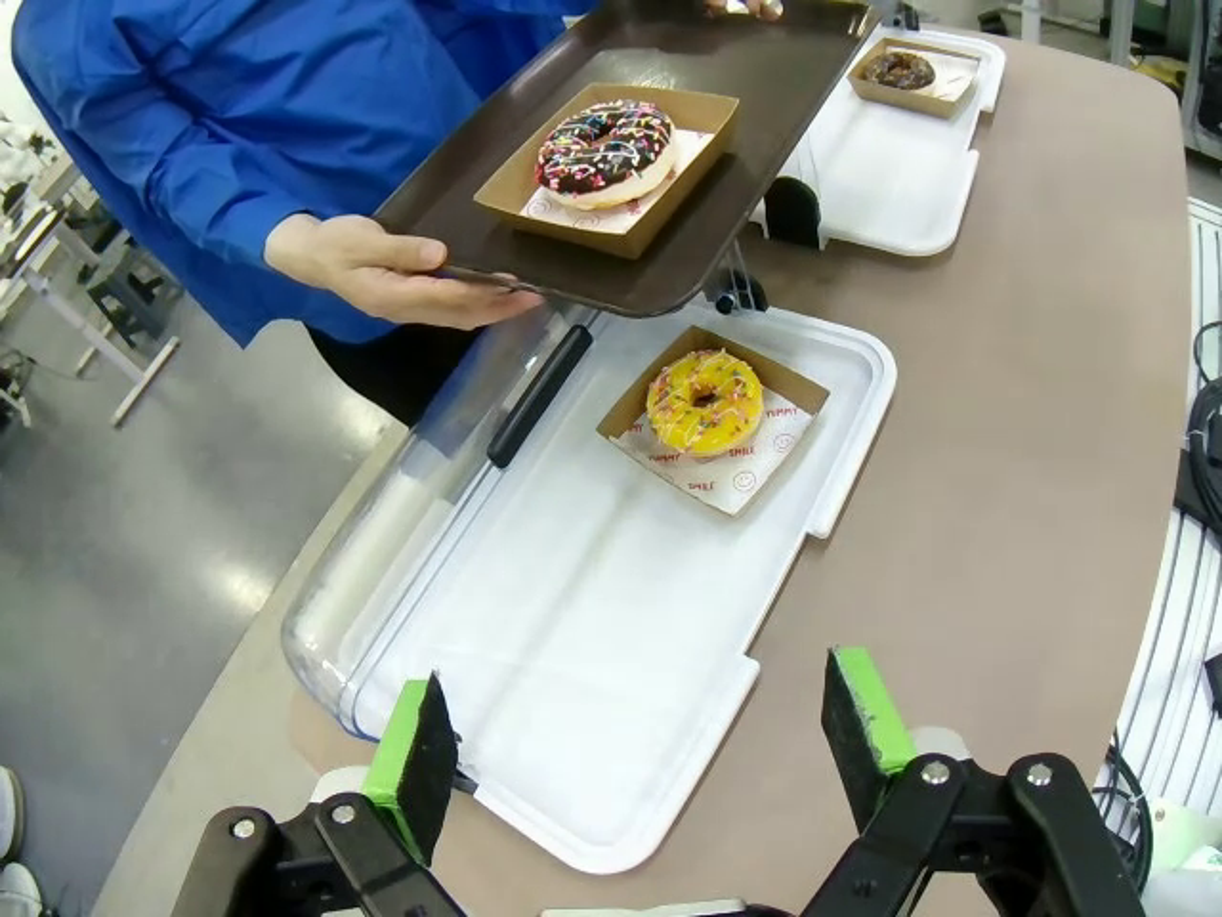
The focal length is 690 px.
check: width of the yellow donut @ (707, 400) < 4 cm? Answer yes or no. no
How far is it from the dark chocolate donut @ (608, 142) over to the yellow donut @ (707, 400), in centimeters? About 22.2 cm, straight-line.
